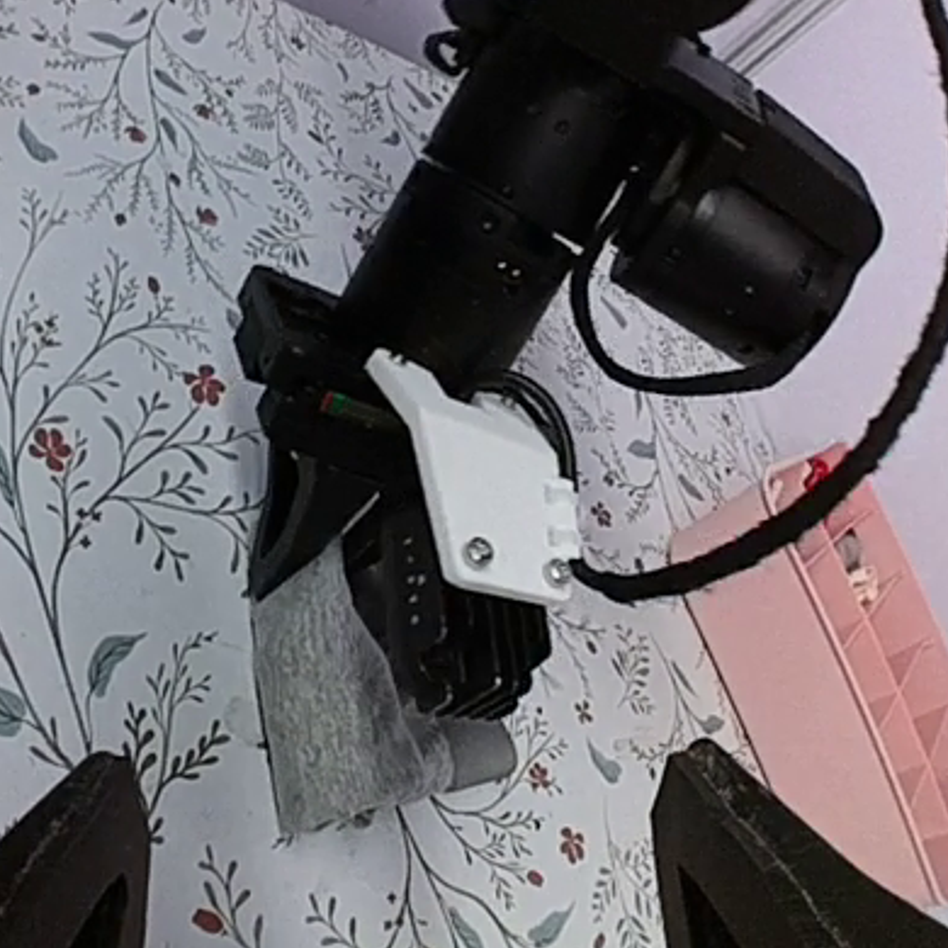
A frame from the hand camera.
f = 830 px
[request] Of the two sideways gaps around the pink divided tray at x=837, y=667, is the gap to the left border the larger one?
[reply] yes
[request] Where would you grab the pink divided tray at x=837, y=667, its left or right side, to pull it in toward the middle of the image?
[reply] left
